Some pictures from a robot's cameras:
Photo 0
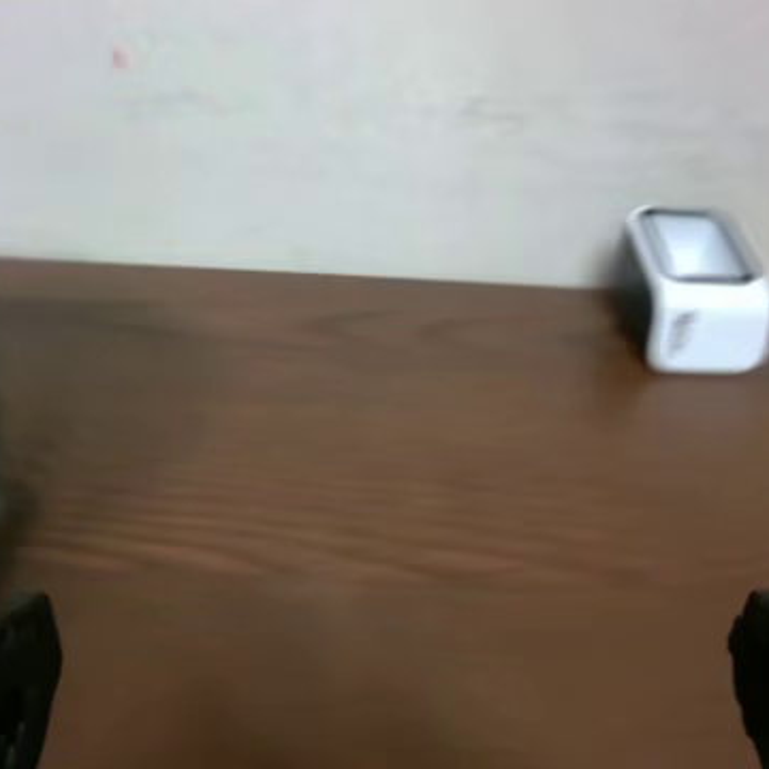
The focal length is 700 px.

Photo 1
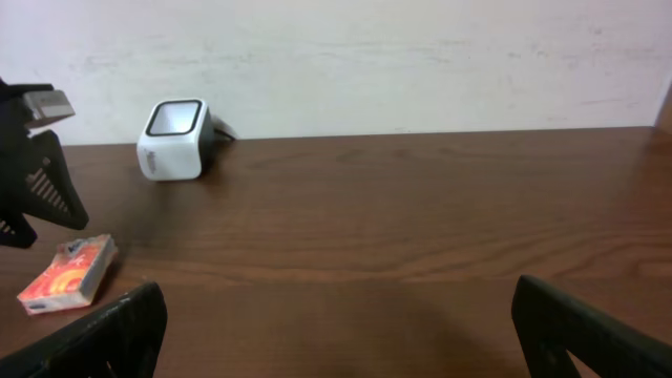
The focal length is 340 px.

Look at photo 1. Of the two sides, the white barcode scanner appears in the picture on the left.
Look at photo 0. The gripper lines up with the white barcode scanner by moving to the right.
